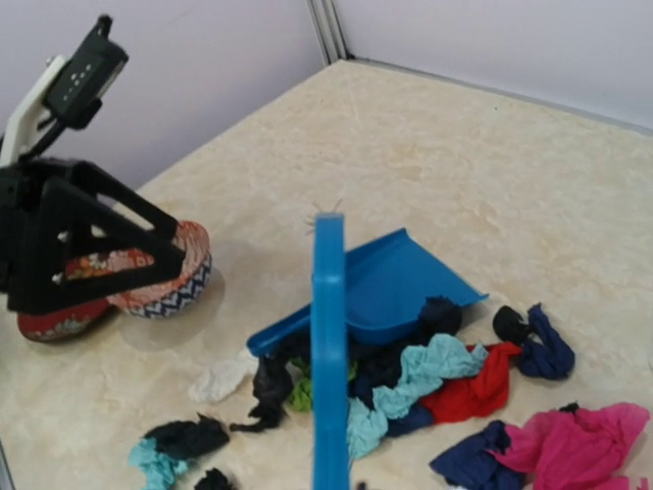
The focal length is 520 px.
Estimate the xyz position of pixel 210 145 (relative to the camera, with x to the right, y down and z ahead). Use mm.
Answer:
(-167, -150, 766)

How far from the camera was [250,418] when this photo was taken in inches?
15.74

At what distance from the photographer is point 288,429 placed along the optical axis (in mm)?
384

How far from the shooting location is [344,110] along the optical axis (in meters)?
0.727

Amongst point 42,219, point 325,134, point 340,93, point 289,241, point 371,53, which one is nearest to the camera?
point 42,219

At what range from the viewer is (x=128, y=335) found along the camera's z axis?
509 millimetres

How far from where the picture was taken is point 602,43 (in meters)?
0.521

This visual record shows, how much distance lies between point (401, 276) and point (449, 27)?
41.1cm

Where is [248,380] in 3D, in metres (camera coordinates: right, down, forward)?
(-0.062, 0.114, 0.429)

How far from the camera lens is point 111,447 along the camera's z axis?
0.411 m

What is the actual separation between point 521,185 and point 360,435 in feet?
1.020

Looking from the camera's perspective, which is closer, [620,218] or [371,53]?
[620,218]

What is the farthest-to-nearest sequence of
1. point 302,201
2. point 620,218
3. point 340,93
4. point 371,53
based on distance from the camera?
point 371,53 > point 340,93 > point 302,201 > point 620,218

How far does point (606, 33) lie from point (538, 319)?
1.163 feet

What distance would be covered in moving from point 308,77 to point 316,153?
0.310 meters

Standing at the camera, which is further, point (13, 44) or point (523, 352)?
point (13, 44)

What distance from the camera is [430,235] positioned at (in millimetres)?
496

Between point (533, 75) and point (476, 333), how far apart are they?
39.6 centimetres

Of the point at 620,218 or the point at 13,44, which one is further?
the point at 13,44

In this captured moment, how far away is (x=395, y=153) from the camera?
61.5 cm

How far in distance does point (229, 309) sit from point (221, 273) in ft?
0.184

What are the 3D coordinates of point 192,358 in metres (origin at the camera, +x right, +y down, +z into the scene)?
(-0.118, 0.104, 0.464)

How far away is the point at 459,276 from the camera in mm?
448
